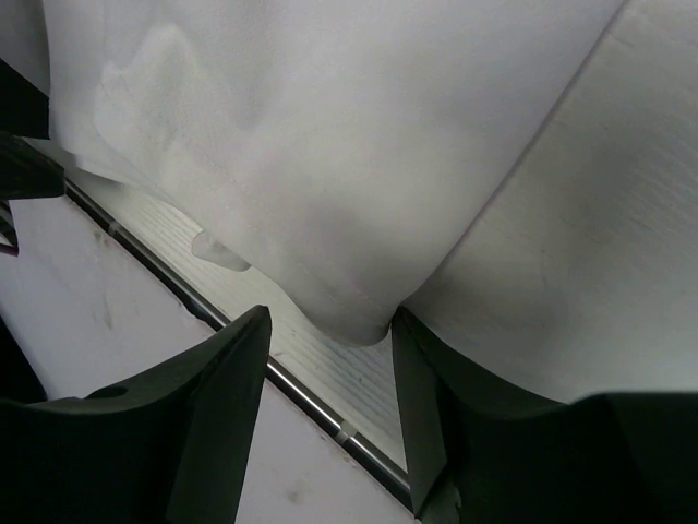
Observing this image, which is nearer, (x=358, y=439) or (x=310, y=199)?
(x=310, y=199)

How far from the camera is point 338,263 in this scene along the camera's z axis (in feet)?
0.45

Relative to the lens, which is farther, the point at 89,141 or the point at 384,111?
the point at 89,141

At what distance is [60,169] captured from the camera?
17.8 centimetres

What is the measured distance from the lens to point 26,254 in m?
0.31

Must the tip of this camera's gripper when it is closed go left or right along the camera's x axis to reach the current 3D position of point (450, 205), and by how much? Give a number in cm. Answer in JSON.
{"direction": "right", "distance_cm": 3.4}

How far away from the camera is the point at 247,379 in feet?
0.37

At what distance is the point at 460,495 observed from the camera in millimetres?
67

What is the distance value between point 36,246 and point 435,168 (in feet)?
0.96

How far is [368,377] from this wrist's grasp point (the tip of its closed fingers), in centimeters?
3.6

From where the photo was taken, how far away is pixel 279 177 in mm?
137

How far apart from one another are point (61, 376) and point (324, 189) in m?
0.41

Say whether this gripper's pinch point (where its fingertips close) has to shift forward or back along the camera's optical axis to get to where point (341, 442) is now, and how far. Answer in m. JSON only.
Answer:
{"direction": "forward", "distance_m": 0.047}

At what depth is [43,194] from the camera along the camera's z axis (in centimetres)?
17.7

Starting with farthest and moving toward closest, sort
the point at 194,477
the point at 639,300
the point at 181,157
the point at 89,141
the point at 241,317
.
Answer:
the point at 89,141 > the point at 181,157 > the point at 241,317 > the point at 639,300 > the point at 194,477

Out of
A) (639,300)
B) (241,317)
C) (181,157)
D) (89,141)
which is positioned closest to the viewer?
(639,300)

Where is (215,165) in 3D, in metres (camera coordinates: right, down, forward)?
(-0.047, -0.036, 0.150)

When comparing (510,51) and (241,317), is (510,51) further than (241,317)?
No

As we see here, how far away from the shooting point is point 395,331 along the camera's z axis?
140mm

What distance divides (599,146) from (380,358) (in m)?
0.10

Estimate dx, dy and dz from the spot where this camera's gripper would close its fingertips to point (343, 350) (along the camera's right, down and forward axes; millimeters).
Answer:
(4, 16, 21)

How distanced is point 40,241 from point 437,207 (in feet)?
0.92

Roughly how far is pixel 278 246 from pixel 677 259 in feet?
0.35

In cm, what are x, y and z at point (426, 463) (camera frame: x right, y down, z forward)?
(1.6, 4.0, 8.7)

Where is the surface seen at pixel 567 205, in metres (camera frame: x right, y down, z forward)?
(0.052, -0.015, 0.102)

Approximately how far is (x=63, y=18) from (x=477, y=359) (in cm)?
20.4

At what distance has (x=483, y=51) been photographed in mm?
97
